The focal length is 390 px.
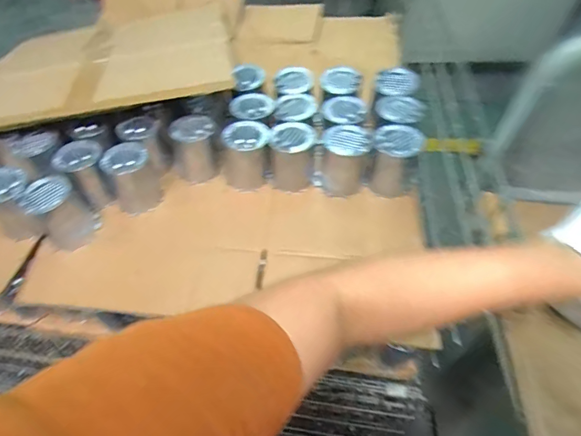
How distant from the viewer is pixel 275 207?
0.795m

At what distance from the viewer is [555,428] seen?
0.411 m

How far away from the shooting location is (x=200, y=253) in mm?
673

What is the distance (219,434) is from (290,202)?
25.28 inches

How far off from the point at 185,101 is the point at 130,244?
31.8 cm

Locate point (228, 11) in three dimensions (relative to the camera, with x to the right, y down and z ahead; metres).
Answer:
(-0.162, -0.537, 0.999)

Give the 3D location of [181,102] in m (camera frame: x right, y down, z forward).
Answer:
(-0.226, -0.238, 0.783)

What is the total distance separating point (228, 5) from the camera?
100.1cm

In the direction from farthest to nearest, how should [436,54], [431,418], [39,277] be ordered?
[436,54] > [431,418] > [39,277]

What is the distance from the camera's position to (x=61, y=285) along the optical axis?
0.683 meters

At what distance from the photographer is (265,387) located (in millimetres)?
214

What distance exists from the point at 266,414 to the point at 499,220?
410mm

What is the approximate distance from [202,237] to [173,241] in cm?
5.2

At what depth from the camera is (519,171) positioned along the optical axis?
0.636m

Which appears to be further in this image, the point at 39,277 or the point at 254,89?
the point at 254,89

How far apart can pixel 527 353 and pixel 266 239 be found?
16.78 inches

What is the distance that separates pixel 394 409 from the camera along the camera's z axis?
0.783 metres

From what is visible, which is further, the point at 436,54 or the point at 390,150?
the point at 436,54

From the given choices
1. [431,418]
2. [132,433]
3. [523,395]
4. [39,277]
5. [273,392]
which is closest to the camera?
[132,433]

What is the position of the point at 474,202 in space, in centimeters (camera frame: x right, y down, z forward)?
(25.9, -2.2, 57.9)

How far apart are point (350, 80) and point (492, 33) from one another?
136.1 centimetres

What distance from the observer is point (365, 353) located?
0.722 metres

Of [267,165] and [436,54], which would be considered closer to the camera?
[267,165]
